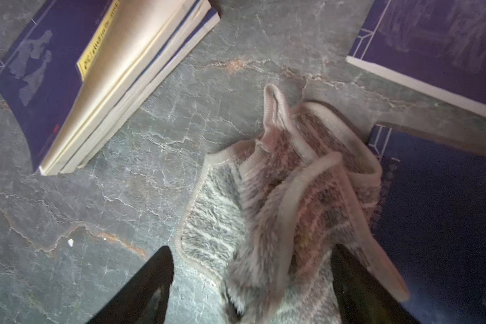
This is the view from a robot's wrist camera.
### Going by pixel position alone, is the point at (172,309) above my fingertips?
No.

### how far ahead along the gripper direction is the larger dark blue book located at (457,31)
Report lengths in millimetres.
Roughly 89 mm.

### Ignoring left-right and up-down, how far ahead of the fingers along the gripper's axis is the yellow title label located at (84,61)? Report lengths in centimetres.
Roughly 12.1 cm.

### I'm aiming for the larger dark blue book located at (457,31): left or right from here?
Right.

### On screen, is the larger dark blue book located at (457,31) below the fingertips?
No.

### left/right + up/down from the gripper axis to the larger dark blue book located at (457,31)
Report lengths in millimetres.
133 mm right and 86 mm up.

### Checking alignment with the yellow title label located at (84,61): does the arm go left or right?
Left.

